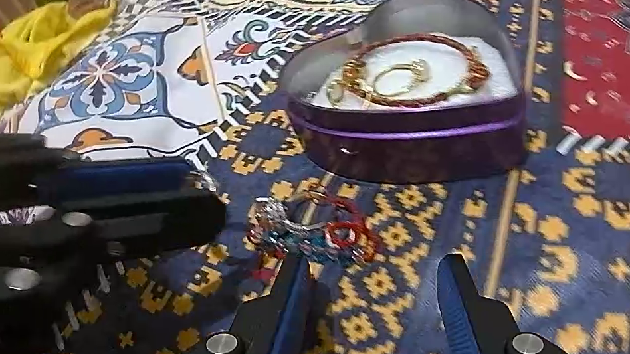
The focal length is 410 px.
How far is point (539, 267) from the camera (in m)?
0.12
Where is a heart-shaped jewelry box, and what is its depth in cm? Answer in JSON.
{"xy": [472, 138], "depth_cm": 13.6}
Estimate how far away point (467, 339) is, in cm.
8.4
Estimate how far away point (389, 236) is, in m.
0.14
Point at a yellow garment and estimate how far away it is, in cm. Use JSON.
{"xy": [40, 42], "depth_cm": 49.6}
